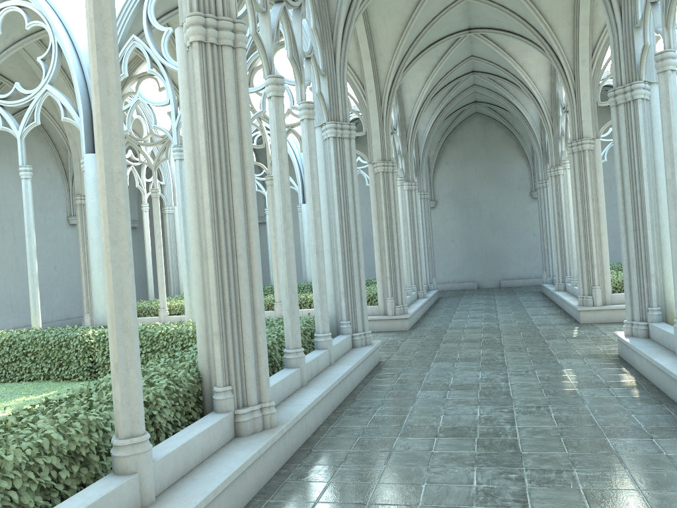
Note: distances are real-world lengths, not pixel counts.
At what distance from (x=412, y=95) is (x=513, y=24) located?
14.1 ft

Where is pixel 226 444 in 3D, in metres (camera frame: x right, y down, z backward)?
(-0.94, 1.60, -4.93)

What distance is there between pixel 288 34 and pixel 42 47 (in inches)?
377

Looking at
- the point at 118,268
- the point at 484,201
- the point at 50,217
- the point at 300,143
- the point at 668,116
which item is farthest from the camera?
the point at 484,201

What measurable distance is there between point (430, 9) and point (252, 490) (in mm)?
11840

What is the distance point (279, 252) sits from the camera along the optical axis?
7.04 m

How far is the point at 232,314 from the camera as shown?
204 inches

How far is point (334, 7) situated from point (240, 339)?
21.2 ft

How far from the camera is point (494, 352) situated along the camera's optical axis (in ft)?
33.4

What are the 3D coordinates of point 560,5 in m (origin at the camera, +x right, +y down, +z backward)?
(4.73, -5.28, -12.46)

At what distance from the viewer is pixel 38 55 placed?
48.0ft

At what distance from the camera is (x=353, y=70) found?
14.0 meters

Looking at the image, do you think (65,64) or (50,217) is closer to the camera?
(65,64)

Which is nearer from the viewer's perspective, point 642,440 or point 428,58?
point 642,440

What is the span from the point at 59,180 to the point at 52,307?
4.64 metres

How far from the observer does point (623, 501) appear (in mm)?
4115

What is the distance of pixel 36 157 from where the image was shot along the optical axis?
20.4m

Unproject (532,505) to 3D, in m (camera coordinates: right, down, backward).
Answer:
(1.38, 1.78, -4.17)

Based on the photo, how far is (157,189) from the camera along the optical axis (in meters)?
15.9

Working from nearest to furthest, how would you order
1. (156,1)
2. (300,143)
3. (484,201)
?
1. (156,1)
2. (300,143)
3. (484,201)

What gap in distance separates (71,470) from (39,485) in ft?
0.83

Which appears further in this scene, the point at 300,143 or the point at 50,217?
the point at 50,217

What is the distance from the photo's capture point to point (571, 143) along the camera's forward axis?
13.2m
